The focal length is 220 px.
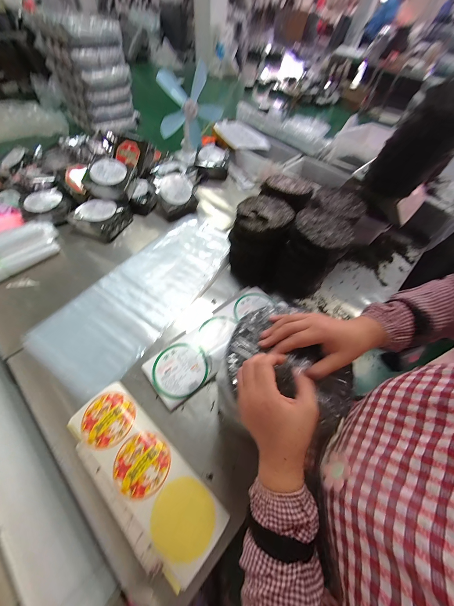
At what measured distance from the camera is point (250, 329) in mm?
373

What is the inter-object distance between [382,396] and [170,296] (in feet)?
2.37

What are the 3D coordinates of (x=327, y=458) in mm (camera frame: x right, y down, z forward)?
(121, 187, 265)

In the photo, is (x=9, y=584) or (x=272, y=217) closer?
(x=9, y=584)

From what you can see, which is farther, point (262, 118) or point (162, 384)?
point (262, 118)

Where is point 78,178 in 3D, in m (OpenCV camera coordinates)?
(-0.717, -0.598, 1.056)

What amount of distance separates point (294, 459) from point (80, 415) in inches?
23.74

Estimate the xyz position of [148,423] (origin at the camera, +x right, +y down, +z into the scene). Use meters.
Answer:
(-0.217, 0.333, 0.607)

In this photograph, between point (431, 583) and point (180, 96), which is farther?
point (180, 96)

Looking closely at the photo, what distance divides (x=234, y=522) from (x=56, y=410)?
0.60 metres

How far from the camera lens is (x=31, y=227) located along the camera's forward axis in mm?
874

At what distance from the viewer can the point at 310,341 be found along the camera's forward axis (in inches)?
12.45

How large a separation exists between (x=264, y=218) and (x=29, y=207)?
104.8cm

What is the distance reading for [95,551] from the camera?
1.742 ft

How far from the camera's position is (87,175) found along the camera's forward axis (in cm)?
97.8

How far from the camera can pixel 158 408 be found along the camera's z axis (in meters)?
0.63

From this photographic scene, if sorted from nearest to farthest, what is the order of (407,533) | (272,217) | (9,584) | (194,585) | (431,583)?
1. (431,583)
2. (407,533)
3. (9,584)
4. (194,585)
5. (272,217)

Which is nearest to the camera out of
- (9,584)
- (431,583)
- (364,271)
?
(431,583)

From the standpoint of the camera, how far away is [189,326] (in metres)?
0.78

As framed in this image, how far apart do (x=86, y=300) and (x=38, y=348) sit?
203 millimetres

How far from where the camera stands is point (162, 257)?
3.094ft

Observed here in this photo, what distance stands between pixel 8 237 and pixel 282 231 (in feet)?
3.37

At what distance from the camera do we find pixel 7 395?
66.7cm
